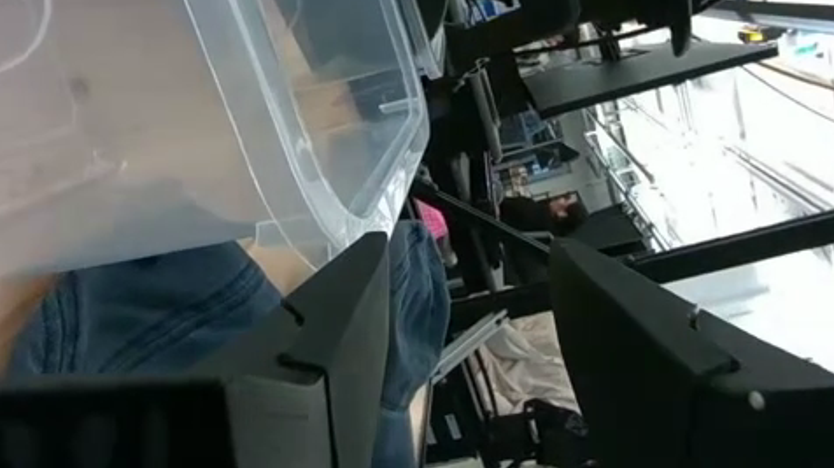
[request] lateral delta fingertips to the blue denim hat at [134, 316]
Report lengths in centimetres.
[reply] left 12.2
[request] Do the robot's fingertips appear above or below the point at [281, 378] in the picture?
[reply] above
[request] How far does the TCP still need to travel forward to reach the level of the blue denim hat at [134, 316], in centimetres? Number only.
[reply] 8.6
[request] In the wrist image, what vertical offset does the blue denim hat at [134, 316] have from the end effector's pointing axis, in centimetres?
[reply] down 7.5
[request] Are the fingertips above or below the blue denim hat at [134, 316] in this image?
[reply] above
